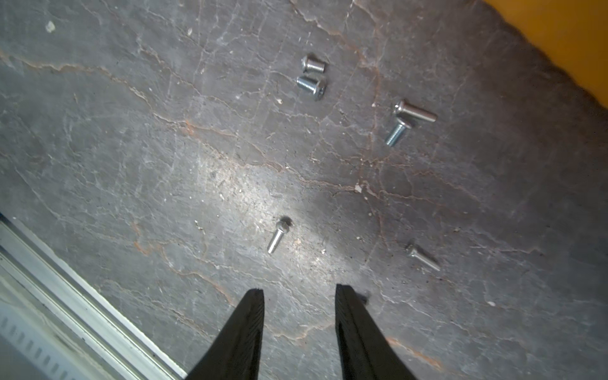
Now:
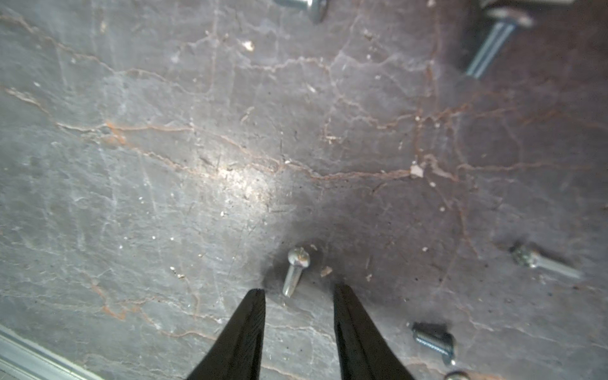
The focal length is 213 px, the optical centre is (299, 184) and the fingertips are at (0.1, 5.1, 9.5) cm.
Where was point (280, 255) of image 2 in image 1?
[270, 225]
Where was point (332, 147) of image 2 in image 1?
[314, 165]
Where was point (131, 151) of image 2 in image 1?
[195, 140]
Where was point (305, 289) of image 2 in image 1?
[281, 252]
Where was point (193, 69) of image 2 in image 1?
[246, 105]
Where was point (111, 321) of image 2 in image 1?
[136, 255]
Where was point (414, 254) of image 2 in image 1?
[352, 240]
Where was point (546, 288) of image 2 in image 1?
[424, 277]
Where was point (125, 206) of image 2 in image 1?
[178, 173]
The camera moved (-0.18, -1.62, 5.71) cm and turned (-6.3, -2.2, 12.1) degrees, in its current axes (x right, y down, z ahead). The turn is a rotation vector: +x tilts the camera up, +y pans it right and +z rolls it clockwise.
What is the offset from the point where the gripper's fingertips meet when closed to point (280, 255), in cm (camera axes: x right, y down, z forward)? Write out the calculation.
Match in image 1: (270, 225)
Lens distortion: small
With the camera's turn undone = (270, 225) rotated by (6.3, 2.2, -12.1) degrees = (285, 205)
Shift in y = 205 - 255 = -50 px
Pixels from centre = 205 - 184 = 21 px
Depth = (focal length × move down - pixels from centre × move ahead) / shift = (213 × (-1.62) - 21 × 5.71) / (-50) = (-345.06 - 119.91) / (-50) = -464.97 / (-50) = 9.3 cm
Right of the camera ≈ -0.8 cm
Down from the camera ≈ 2.9 cm
From the fingertips = (right, down, depth) - fingertips = (-0.8, 2.9, 9.3) - (0.1, 5.1, 9.5) = (-0.9, -2.2, -0.2) cm
Between the fingers? no
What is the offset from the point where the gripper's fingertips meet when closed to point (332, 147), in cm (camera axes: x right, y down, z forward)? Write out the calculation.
Match in image 1: (314, 165)
Lens distortion: small, but non-square pixels can throw off triangulation
Depth ≈ 7.9 cm
Right of the camera = (x - centre x) × depth / focal length = (332 - 299) × 7.9 / 213 = 1.2 cm
Down from the camera = (y - centre y) × depth / focal length = (147 - 184) × 7.9 / 213 = -1.4 cm
From the fingertips = (right, down, depth) - fingertips = (1.2, -1.4, 7.9) - (0.1, 5.1, 9.5) = (1.1, -6.5, -1.6) cm
Between the fingers? no
